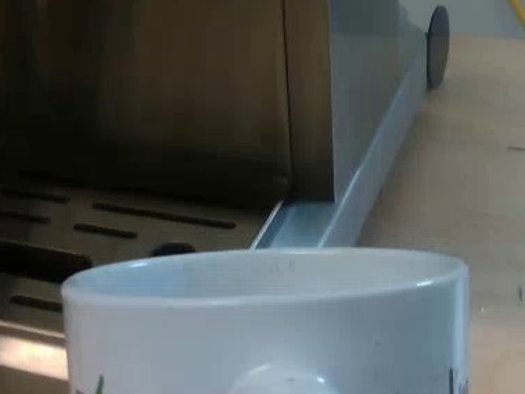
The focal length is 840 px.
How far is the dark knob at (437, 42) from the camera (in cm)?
52.2
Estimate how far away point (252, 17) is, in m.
0.330
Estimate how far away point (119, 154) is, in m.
0.392
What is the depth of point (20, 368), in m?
0.305
